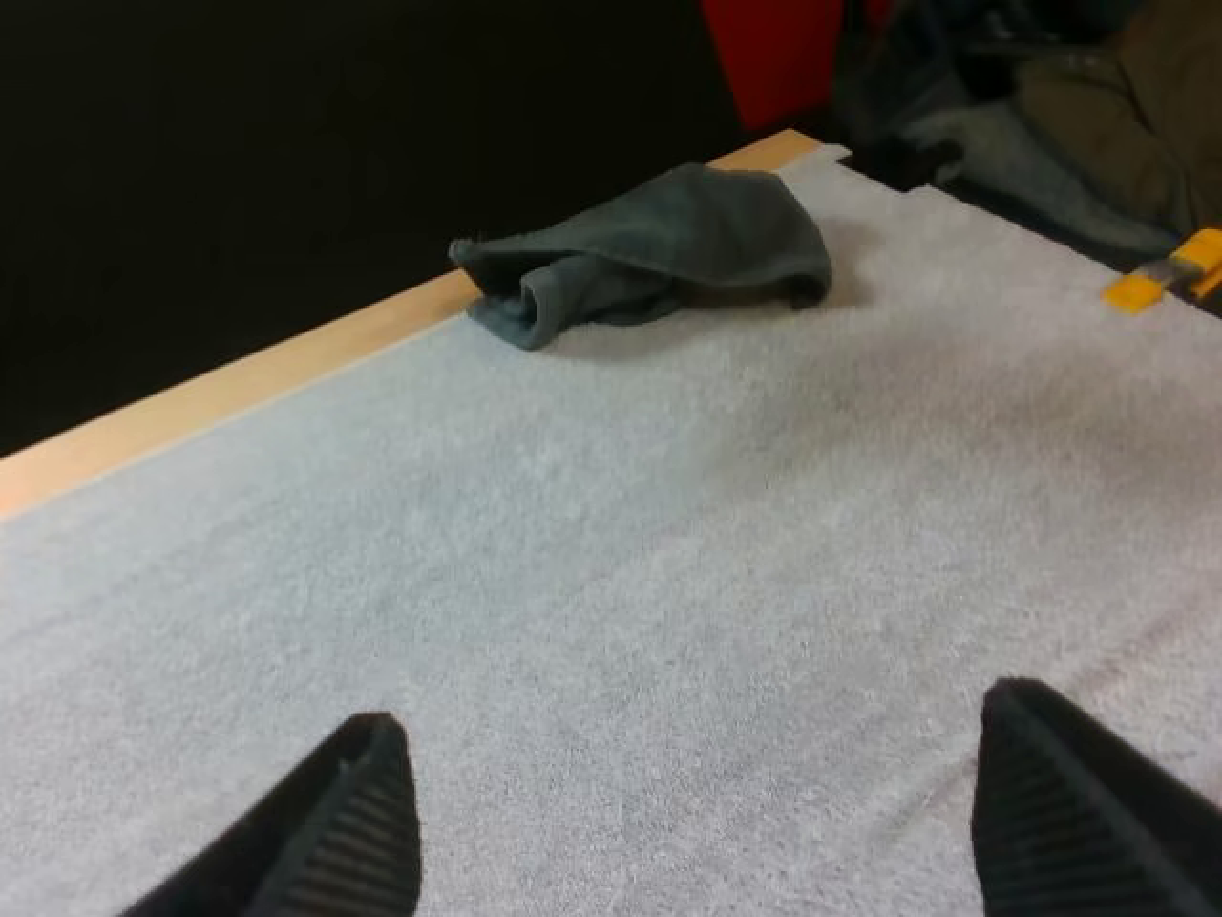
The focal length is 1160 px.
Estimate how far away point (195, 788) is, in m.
0.486
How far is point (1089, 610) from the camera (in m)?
0.544
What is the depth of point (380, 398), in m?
0.678
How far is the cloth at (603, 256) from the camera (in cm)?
76.1
